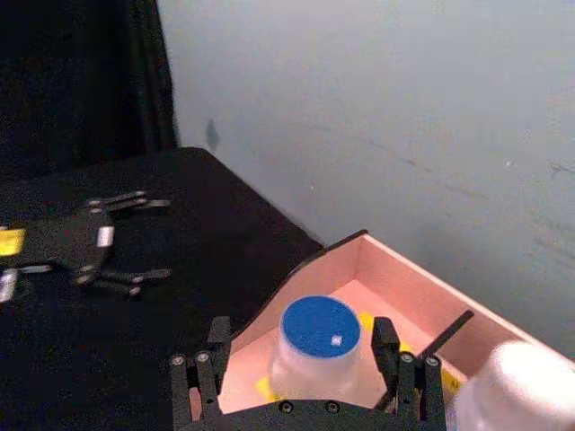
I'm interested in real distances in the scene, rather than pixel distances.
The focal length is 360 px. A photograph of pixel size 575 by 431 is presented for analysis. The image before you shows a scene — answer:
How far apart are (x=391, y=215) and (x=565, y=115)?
0.19 m

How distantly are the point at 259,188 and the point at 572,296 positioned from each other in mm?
485

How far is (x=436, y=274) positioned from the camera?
1.228 feet

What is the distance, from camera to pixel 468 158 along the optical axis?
0.30 m

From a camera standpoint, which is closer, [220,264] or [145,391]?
[145,391]

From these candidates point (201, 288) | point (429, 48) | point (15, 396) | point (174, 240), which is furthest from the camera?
point (174, 240)

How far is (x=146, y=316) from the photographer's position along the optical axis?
16.07 inches

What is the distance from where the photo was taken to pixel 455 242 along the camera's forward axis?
0.34 metres

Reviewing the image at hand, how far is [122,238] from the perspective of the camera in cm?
53.1

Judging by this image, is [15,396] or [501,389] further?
[15,396]

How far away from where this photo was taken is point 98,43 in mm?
738

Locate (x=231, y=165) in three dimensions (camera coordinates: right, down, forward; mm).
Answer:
(-110, -103, 725)

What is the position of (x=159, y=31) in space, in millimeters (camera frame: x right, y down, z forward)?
(-284, -415, 791)

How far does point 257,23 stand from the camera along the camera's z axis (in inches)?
19.62

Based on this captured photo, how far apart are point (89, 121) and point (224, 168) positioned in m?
0.34

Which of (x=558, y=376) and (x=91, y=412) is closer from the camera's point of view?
(x=558, y=376)

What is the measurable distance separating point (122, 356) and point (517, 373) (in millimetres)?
353

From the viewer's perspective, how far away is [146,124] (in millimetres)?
869

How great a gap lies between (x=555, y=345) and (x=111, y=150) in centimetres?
89.7

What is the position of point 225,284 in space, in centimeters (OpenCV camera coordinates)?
(-7.8, 8.8, 45.7)

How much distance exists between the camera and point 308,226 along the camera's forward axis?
21.81 inches

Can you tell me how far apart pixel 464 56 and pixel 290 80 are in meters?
0.24

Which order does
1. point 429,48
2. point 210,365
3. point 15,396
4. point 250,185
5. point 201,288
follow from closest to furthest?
point 210,365, point 429,48, point 15,396, point 201,288, point 250,185
